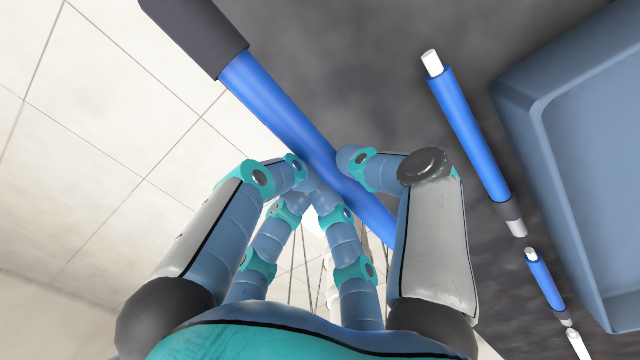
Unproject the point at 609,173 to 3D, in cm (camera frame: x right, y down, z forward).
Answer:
(25.1, -0.6, 20.5)

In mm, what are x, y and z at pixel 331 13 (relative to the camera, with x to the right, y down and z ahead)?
(7, -107, 152)

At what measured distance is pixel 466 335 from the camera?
1.60 inches

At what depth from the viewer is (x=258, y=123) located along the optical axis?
107.3 centimetres

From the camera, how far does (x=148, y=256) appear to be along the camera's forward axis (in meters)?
1.713

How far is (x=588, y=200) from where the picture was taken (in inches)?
8.81

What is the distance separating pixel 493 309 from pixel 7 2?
1671 millimetres

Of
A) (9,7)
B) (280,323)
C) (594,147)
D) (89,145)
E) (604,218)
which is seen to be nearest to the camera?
(280,323)

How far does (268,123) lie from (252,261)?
5.9 cm

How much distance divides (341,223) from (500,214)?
0.205 metres

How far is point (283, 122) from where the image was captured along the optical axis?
0.099 metres

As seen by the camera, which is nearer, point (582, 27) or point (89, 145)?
point (582, 27)

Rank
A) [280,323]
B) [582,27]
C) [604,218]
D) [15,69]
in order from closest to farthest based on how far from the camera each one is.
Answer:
[280,323], [582,27], [604,218], [15,69]

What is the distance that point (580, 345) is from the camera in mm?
396

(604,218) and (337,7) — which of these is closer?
(337,7)

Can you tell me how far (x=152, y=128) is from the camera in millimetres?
1107

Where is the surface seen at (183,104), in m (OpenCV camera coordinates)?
(-0.596, -0.330, 1.033)

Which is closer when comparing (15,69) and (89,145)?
(15,69)

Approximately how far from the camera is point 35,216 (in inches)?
59.07

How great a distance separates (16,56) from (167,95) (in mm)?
574

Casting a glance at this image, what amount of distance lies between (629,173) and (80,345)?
3221mm

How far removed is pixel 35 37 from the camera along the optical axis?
899 mm

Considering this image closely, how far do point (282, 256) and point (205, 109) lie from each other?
42.25 inches
